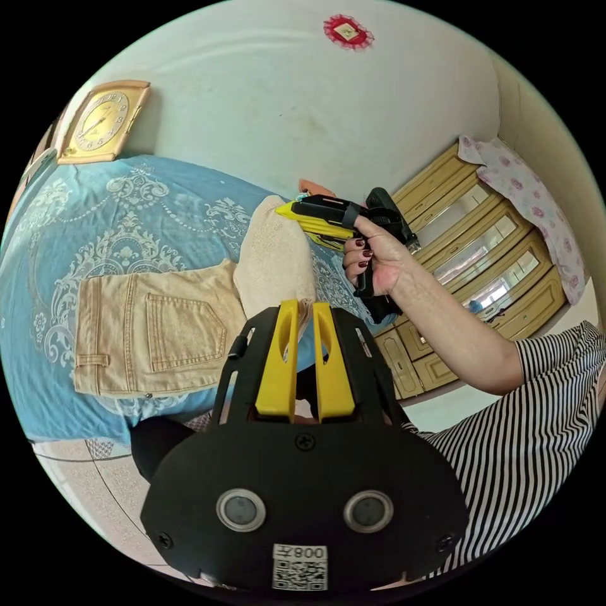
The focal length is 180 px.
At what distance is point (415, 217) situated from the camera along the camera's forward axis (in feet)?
5.774

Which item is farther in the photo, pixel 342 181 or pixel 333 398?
pixel 342 181

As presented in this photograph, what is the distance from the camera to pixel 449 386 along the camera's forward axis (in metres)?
1.719

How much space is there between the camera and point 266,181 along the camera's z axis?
123.9 centimetres

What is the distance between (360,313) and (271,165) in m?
1.325

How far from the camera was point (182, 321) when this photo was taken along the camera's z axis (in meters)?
0.401

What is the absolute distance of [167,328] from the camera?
1.190ft

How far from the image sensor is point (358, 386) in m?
0.069

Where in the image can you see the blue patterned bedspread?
[94,220]

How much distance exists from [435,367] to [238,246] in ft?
8.259

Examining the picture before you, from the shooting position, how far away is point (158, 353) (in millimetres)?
318

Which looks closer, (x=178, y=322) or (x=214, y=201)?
(x=178, y=322)

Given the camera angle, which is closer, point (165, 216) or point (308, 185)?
point (165, 216)

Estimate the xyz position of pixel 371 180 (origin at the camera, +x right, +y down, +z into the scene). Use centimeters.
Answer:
(72.9, -144.4, 159.2)

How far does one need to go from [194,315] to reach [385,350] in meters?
2.414

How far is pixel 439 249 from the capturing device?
66.80 inches

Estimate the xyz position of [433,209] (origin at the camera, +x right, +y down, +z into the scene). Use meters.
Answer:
(1.542, -1.204, 1.612)

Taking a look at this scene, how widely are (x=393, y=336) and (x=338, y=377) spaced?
8.123 ft
